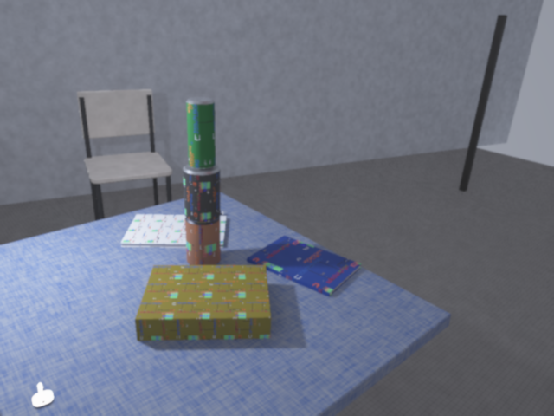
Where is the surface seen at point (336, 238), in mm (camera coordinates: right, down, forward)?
(381, 198, 2845)

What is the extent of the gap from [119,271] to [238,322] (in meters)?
0.332

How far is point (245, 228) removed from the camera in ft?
3.736

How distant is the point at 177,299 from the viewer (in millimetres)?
774

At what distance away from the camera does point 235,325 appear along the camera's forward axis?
74.0 cm

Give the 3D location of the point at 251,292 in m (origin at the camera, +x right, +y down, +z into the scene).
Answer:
(-0.046, 0.153, 0.803)

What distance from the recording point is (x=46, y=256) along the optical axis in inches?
38.25

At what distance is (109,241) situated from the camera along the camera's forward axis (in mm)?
1045

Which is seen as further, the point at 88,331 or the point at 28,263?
the point at 28,263

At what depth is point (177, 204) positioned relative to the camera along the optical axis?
125.5 centimetres

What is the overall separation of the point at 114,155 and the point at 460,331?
85.29 inches

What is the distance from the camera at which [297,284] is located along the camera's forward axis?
912 mm

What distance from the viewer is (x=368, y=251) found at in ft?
8.877

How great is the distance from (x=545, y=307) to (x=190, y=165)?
2.150 m

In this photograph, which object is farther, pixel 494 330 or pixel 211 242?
pixel 494 330

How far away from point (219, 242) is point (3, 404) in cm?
47.1

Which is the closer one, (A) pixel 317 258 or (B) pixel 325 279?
(B) pixel 325 279

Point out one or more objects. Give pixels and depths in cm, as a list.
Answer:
- box [204, 303]: 76.6 cm
- can [202, 243]: 92.4 cm
- book [305, 264]: 96.8 cm
- key [42, 397]: 62.0 cm
